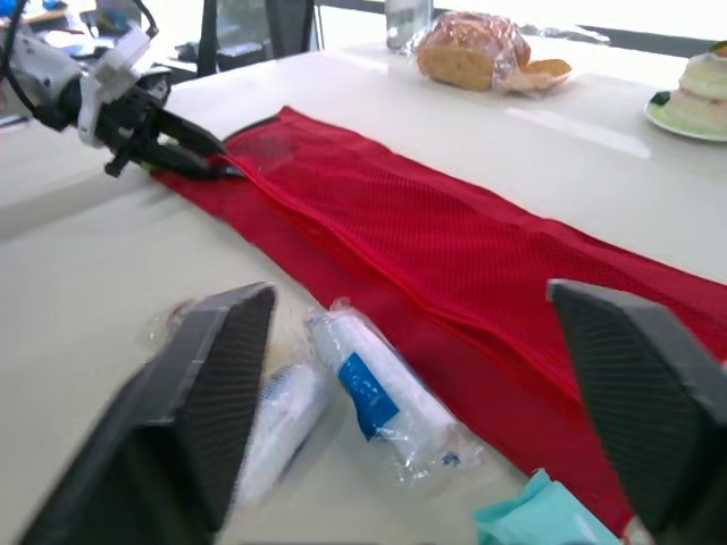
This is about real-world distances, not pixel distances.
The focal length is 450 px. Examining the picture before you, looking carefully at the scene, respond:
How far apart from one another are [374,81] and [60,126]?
0.42 meters

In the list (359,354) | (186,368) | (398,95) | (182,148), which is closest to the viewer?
(186,368)

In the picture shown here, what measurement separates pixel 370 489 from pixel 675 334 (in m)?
0.17

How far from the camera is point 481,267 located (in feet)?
0.99

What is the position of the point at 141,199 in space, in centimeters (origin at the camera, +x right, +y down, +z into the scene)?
(-21.7, -7.1, 42.9)

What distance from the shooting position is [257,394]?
88 millimetres

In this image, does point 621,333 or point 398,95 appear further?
point 398,95

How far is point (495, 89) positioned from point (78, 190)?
50.9 centimetres

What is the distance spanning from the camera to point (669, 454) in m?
0.07

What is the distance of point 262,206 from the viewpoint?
0.39m

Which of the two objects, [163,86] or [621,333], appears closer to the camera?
[621,333]

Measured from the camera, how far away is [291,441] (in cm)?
20.7

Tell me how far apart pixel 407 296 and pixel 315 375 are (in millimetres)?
87

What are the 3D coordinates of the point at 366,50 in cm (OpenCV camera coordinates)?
(0.3, -40.8, 81.6)

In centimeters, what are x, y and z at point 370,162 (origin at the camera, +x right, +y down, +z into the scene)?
(0.6, -10.6, 43.4)

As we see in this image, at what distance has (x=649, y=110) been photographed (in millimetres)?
492

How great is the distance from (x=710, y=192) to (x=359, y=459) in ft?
1.23

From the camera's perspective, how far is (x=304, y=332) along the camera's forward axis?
0.28 metres

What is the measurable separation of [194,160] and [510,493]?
0.38 meters

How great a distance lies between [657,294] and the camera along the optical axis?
269 mm

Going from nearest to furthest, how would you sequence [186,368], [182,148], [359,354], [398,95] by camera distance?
1. [186,368]
2. [359,354]
3. [182,148]
4. [398,95]

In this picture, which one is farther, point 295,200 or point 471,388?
point 295,200

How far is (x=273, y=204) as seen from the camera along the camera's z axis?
1.277 feet
